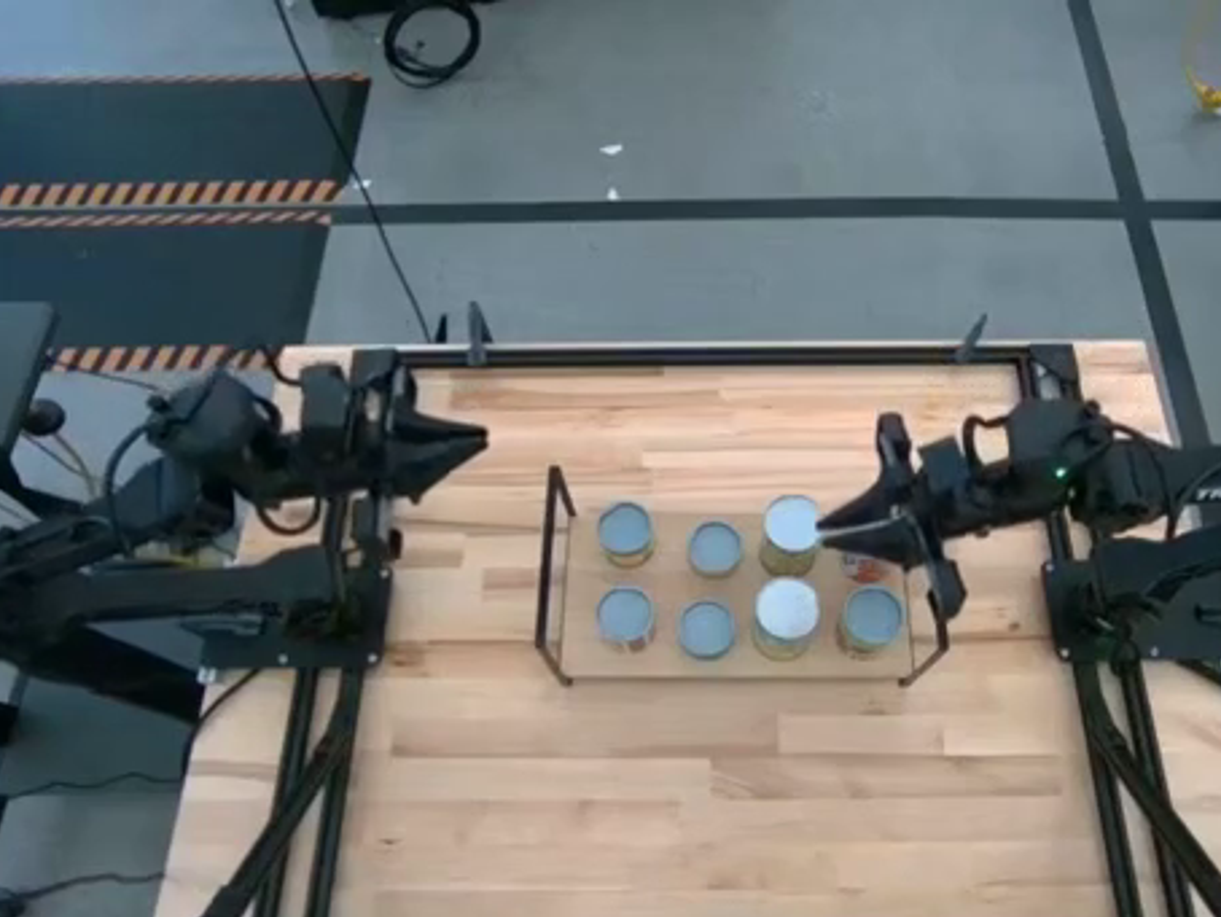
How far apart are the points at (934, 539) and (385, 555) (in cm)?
44.0
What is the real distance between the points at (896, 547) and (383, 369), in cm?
45.6
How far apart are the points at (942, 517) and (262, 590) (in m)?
0.685
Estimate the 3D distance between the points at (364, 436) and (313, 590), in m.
0.295
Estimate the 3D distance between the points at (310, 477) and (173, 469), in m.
0.115
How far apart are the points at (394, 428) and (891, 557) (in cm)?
43.1
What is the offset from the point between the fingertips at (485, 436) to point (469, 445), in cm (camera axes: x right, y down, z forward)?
-1.0, 0.7, -1.0
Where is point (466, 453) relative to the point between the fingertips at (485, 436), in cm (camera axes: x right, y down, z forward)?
-1.4, 1.3, -0.6
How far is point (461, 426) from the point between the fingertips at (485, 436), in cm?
2.1
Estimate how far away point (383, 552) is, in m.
0.655
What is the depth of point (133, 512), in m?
0.689
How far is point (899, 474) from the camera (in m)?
0.730
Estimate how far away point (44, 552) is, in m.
0.698
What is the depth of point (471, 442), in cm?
68.9
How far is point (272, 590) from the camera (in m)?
0.891
